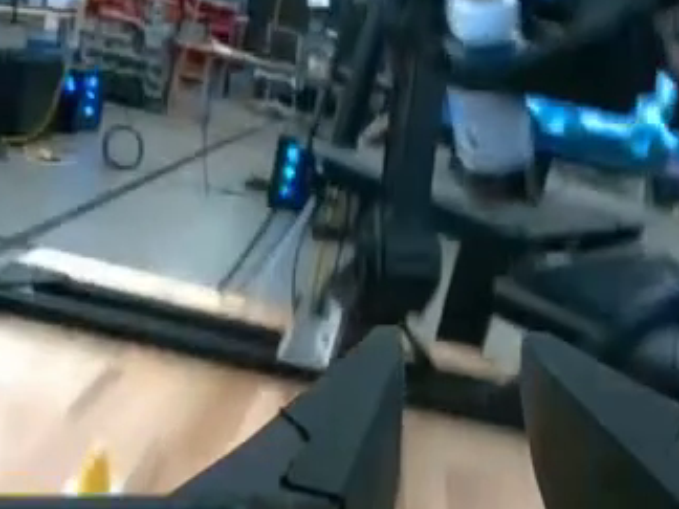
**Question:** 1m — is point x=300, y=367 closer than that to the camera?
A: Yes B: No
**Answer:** A

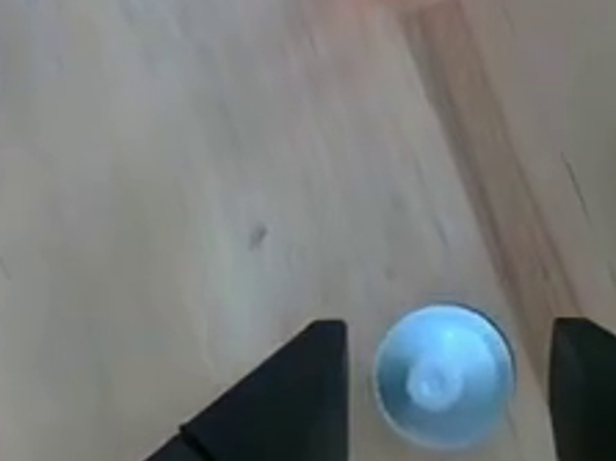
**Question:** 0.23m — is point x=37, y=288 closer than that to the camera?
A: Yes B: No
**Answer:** A

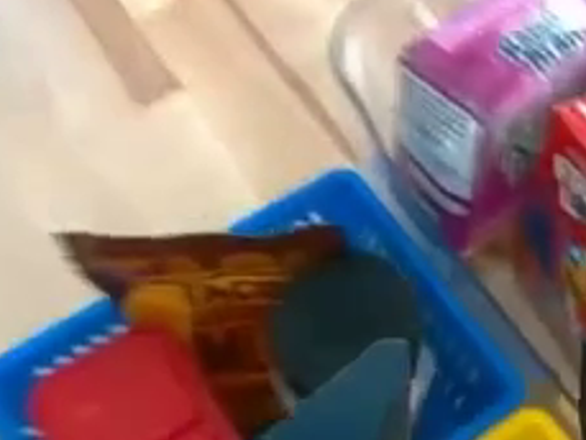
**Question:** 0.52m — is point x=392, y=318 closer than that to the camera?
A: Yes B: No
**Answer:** A

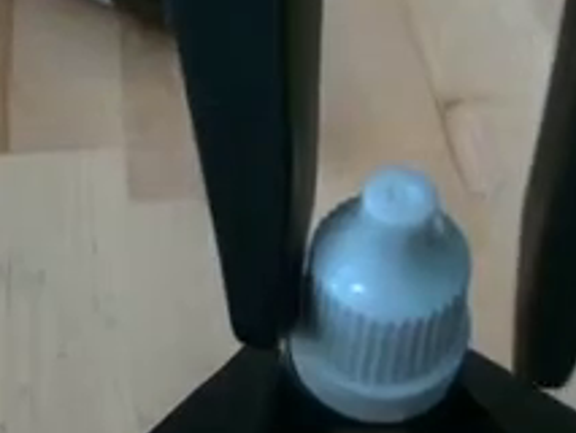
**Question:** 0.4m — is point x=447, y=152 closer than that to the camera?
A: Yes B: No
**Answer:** A

